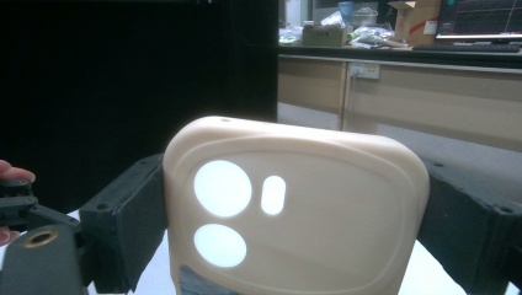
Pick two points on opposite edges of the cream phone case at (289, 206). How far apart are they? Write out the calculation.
Physical size ≈ 8.0 cm
Edges: (167, 204), (424, 209)
Apparent size = √((424 - 167)² + (209 - 204)²) = 257 px
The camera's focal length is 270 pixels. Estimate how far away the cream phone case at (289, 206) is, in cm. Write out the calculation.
Depth = focal length × physical size / apparent size = 270 × 8.0 / 257 = 8.4 cm
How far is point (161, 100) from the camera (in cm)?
121.1
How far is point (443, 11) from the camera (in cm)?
150.7
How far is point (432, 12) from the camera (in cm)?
153.2
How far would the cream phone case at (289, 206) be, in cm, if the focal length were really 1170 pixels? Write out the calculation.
Depth = focal length × physical size / apparent size = 1170 × 8.0 / 257 = 36.4 cm
